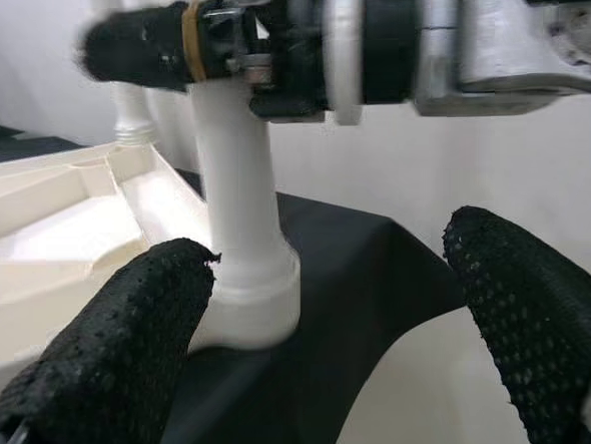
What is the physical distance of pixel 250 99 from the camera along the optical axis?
0.196 m

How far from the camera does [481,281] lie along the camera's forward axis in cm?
8.3

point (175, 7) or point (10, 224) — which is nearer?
point (175, 7)

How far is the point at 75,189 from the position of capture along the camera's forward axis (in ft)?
1.314

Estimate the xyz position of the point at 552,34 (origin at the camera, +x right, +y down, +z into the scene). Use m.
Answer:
(0.080, -0.059, 0.124)

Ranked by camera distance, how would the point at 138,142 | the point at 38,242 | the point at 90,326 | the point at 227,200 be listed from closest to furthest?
1. the point at 90,326
2. the point at 227,200
3. the point at 38,242
4. the point at 138,142

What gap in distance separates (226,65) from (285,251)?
0.402 ft

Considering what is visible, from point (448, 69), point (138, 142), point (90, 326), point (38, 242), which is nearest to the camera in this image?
point (90, 326)

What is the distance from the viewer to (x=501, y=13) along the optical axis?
12.8cm

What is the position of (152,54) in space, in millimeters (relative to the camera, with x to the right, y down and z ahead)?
(-62, -73, 176)

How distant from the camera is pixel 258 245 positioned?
242 millimetres

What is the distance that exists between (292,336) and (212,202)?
9.9 cm

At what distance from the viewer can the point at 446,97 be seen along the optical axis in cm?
14.8

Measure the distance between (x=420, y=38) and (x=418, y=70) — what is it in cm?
1.1

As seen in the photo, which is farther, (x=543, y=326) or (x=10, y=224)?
(x=10, y=224)

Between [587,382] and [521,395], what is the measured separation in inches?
0.59

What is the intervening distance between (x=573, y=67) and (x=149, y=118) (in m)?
0.490

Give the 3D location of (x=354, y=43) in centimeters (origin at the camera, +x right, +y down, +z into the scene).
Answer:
(2.2, -6.6, 14.8)

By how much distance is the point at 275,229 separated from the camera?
0.253 m

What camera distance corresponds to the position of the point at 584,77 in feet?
0.402

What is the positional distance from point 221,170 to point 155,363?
159 mm

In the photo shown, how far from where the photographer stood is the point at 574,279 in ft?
0.217

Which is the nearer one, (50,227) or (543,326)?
(543,326)
